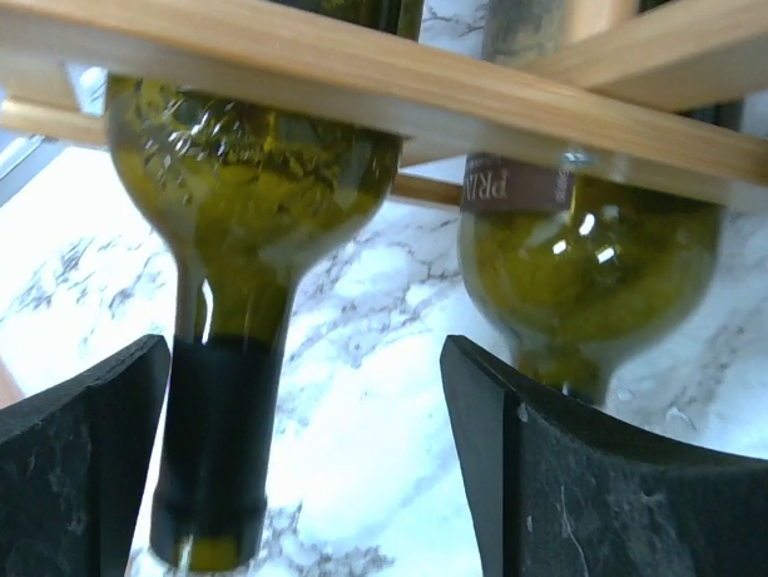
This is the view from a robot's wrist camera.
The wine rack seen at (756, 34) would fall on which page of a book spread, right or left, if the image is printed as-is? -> Right.
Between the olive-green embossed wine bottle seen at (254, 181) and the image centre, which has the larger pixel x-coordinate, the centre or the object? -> The centre.
